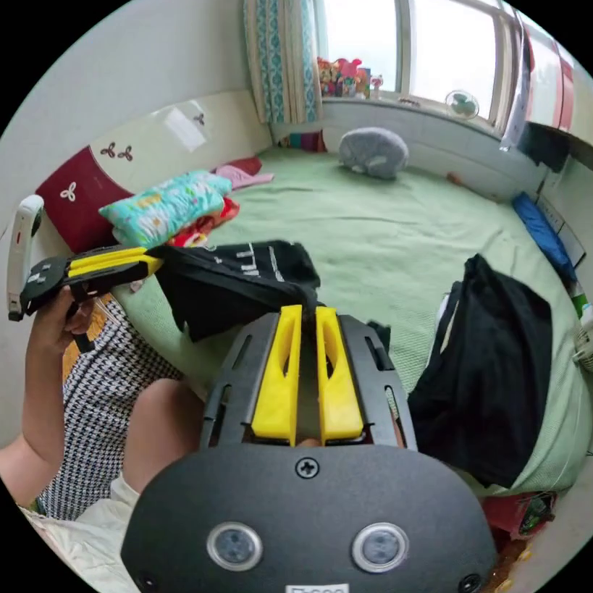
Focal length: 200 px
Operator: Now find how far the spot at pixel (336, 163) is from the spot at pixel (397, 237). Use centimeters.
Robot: 102.1 centimeters
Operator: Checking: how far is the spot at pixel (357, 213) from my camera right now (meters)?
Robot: 0.868 meters
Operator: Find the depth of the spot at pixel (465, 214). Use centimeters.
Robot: 85.0 centimeters
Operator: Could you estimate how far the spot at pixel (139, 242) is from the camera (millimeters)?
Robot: 667 millimeters
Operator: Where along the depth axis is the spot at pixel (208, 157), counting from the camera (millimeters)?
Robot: 1222 millimeters
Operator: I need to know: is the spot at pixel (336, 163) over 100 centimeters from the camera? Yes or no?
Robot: yes
